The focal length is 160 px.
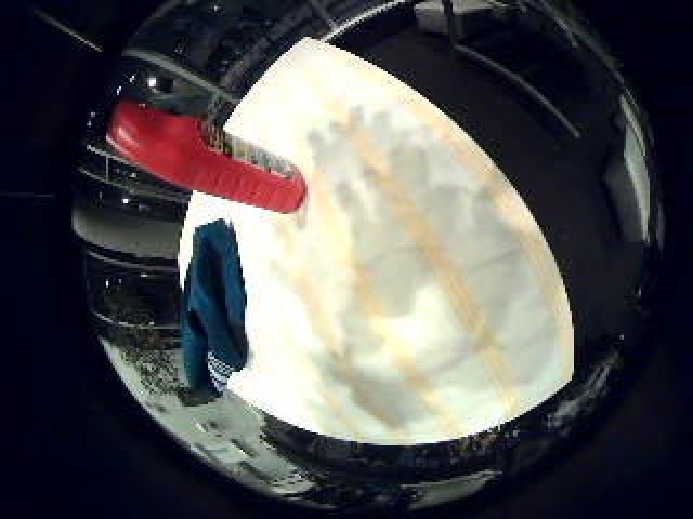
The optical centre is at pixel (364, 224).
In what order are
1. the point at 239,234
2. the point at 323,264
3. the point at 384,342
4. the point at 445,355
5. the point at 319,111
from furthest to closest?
the point at 239,234
the point at 319,111
the point at 323,264
the point at 384,342
the point at 445,355

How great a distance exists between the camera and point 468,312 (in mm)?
95

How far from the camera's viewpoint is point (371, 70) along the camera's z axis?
17.5 cm

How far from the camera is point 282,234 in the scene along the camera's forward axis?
180mm

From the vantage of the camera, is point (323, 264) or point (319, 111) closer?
point (323, 264)

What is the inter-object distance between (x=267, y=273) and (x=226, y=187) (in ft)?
0.443

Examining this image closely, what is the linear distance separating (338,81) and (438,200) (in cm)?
22.9

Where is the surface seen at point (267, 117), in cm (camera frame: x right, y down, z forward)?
(-21.2, -20.3, 26.8)

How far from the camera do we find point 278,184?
13.3cm

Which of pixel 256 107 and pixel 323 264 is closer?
pixel 323 264

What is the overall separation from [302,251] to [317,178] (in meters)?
0.081

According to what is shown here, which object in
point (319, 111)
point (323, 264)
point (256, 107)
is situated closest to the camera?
point (323, 264)

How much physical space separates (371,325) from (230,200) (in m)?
0.156

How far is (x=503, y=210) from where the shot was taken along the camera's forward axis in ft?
0.317

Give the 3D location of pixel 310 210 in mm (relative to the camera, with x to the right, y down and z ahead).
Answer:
(-63, -5, 167)

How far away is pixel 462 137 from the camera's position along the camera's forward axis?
11.6 centimetres

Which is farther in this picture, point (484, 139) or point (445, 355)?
point (484, 139)

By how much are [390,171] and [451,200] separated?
55 mm

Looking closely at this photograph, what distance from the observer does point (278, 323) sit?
165 millimetres

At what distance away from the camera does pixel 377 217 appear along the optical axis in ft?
0.443

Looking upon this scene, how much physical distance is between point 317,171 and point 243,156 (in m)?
0.080

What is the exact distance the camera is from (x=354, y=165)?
0.154 metres

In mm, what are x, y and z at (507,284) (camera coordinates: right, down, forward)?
(98, 49, 87)
